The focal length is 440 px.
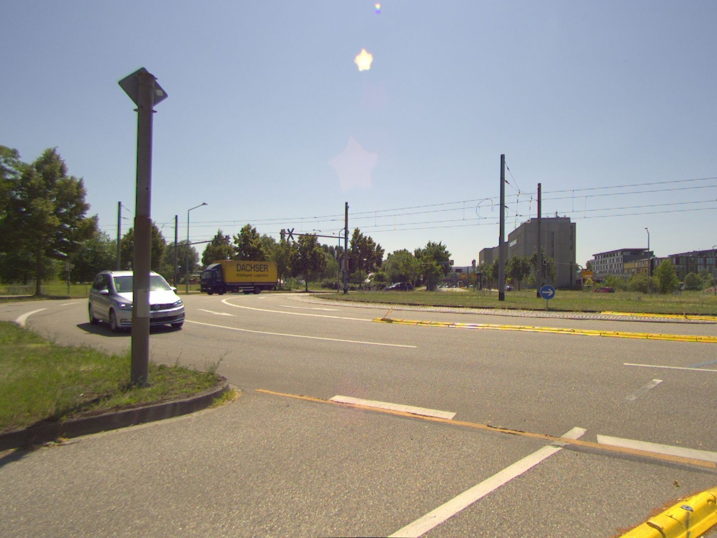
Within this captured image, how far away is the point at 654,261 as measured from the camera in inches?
2912

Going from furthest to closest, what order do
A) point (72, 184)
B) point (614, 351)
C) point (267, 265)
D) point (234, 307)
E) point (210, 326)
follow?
point (267, 265), point (72, 184), point (234, 307), point (210, 326), point (614, 351)

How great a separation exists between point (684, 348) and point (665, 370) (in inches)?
42.3

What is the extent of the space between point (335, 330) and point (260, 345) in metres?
2.67

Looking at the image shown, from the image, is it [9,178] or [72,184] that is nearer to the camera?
[9,178]

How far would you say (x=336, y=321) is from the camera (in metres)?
13.4

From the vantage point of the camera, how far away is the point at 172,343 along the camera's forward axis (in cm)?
956

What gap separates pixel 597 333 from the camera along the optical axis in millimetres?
10684

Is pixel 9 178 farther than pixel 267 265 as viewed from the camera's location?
No

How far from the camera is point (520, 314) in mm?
15560

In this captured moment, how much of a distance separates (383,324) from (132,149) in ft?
28.1

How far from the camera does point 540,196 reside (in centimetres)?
3166

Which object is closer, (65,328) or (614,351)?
(614,351)

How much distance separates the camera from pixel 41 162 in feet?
116

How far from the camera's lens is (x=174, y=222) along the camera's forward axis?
50.9m

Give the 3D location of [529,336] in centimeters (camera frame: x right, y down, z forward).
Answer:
(401, 153, 1028)

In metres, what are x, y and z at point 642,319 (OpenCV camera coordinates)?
(9.16, 1.58, 13.97)

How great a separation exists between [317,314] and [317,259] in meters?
55.1

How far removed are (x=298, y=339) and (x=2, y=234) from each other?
3361 centimetres

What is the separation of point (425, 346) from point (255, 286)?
148 feet

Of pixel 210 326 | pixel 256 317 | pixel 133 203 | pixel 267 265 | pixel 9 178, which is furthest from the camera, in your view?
pixel 267 265

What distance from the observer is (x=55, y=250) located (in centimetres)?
3694

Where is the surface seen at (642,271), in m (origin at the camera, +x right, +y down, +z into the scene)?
(49.59, 0.40, 75.65)
